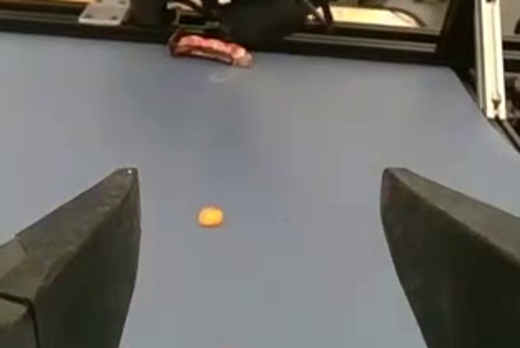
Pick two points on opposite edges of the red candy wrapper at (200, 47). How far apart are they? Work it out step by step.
Real size: about 9.1 cm
Edges: (170, 42), (251, 56)
Size in pixels = sqrt((251 - 170)^2 + (56 - 42)^2) = 82 px
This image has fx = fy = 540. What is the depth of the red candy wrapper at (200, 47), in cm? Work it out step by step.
Depth = focal length * real size / size in pixels = 540 * 9.1 / 82 = 59.9 cm
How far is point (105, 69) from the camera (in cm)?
57.4
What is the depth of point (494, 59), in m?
0.56
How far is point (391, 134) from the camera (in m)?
0.50
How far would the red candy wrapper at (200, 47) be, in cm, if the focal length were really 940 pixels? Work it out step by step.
Depth = focal length * real size / size in pixels = 940 * 9.1 / 82 = 104.3 cm
